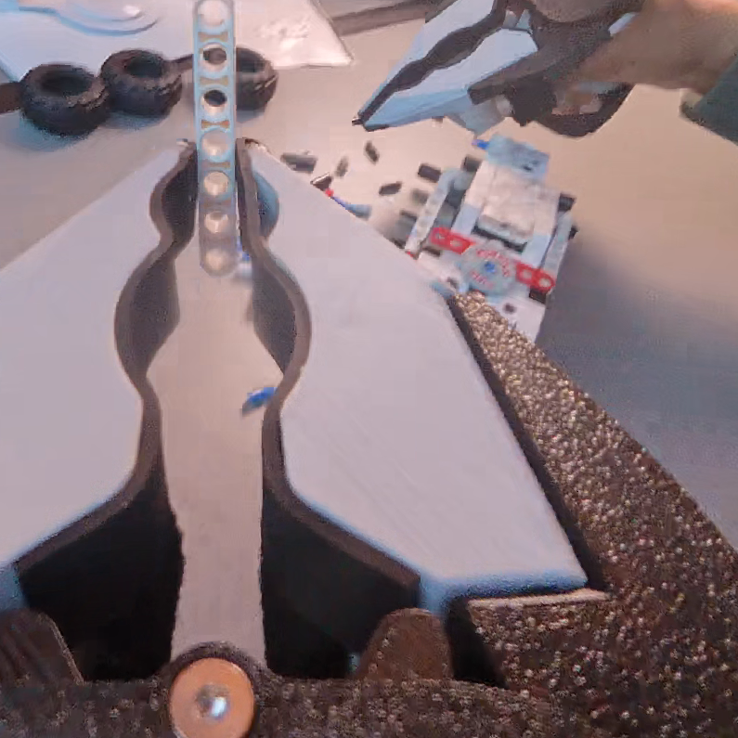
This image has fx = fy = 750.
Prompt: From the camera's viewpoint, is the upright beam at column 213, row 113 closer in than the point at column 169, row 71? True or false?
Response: true

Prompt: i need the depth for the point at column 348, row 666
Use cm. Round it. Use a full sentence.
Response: The distance between the lens and the point at column 348, row 666 is 29 cm.

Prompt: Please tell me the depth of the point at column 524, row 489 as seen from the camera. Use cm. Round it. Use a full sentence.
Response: The distance from the camera to the point at column 524, row 489 is 8 cm.

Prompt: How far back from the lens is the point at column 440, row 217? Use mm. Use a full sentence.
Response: The range from the camera to the point at column 440, row 217 is 404 mm.

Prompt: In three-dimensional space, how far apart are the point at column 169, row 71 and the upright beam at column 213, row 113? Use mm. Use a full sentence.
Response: As the crow flies, the point at column 169, row 71 to the upright beam at column 213, row 113 is 377 mm.

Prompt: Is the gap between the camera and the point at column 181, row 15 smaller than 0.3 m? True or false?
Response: false

